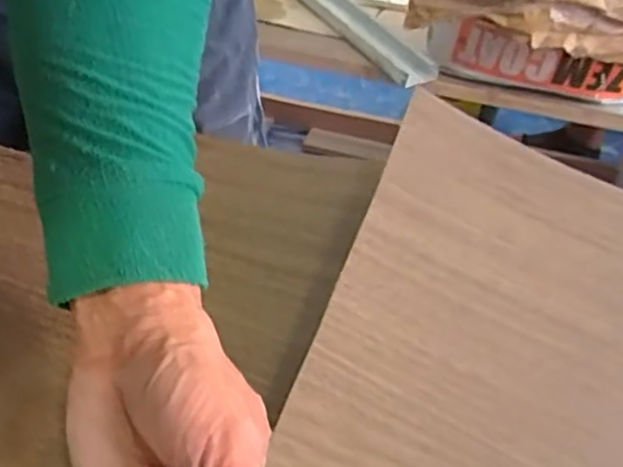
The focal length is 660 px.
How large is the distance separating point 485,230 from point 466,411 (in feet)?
0.409

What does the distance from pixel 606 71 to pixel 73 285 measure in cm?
68.3

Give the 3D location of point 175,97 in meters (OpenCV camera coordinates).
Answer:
(-0.069, -0.068, 0.320)

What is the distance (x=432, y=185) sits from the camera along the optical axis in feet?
1.403

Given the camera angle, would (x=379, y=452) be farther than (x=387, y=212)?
No

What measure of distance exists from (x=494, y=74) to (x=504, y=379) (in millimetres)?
549

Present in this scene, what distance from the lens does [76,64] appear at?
0.984ft

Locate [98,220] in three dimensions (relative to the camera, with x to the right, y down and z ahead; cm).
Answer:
(-10.1, -0.6, 29.7)

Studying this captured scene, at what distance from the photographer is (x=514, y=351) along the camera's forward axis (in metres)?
0.381

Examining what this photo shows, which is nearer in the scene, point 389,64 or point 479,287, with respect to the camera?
point 479,287

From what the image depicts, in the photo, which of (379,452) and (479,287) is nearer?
(379,452)

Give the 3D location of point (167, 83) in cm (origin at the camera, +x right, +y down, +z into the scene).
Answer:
(-7.2, -7.4, 31.5)

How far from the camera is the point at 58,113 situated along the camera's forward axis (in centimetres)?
30.5

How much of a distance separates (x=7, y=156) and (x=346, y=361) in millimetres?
335

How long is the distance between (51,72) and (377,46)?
657mm

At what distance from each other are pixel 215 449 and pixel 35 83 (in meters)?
0.200

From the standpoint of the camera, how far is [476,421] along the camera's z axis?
13.54 inches

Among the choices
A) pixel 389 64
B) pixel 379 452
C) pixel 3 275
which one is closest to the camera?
pixel 379 452

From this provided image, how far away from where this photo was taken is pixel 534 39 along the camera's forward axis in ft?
2.421

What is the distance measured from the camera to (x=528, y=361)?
0.379 m

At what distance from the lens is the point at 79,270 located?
0.302 meters

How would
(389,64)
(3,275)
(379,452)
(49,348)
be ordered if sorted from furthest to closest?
(389,64) > (3,275) > (49,348) > (379,452)

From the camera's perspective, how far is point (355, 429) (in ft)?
1.056
